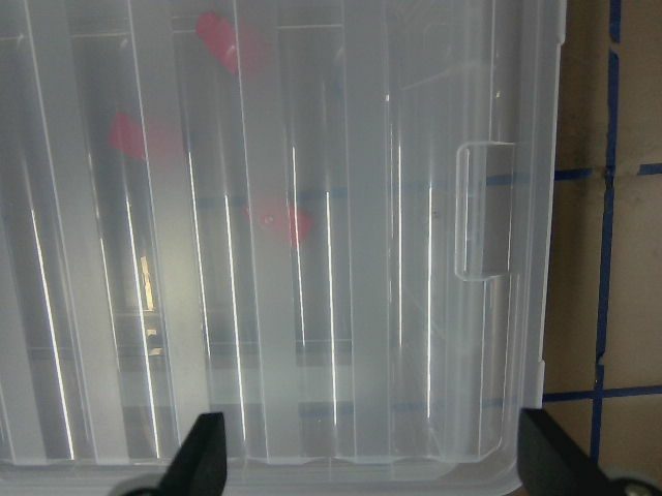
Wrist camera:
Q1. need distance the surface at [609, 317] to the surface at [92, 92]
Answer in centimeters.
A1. approx. 51.2 centimeters

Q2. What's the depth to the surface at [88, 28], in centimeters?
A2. approx. 29.7 centimeters

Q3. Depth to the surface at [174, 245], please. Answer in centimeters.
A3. approx. 33.0 centimeters

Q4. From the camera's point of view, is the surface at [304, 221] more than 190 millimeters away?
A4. yep

